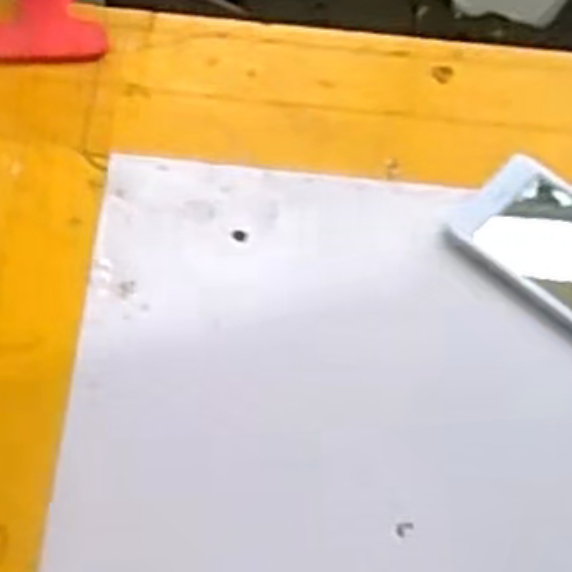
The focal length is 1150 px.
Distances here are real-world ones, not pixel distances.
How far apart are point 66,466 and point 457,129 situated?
0.993ft

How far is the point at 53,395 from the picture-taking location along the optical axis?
0.588 metres

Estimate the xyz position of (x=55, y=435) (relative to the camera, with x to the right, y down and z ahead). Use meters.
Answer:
(-0.117, 0.076, 0.577)

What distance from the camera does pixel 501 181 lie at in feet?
2.207

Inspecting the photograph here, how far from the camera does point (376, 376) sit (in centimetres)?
61.4

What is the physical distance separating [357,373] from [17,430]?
7.11 inches

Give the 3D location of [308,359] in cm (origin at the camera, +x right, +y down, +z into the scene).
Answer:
(1.2, 4.0, 61.6)

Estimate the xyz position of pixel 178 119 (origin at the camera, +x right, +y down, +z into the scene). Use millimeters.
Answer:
(-63, -97, 685)

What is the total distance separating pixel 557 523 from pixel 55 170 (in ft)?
1.102

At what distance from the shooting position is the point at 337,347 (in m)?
0.621

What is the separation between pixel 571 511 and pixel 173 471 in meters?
0.204

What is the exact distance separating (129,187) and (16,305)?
9.7 cm

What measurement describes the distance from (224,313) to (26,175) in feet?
0.460

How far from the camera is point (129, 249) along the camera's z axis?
634 millimetres

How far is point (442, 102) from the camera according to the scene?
701 mm

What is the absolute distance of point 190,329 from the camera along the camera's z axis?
0.616m

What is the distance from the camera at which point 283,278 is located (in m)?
0.638

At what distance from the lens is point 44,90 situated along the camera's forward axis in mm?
687
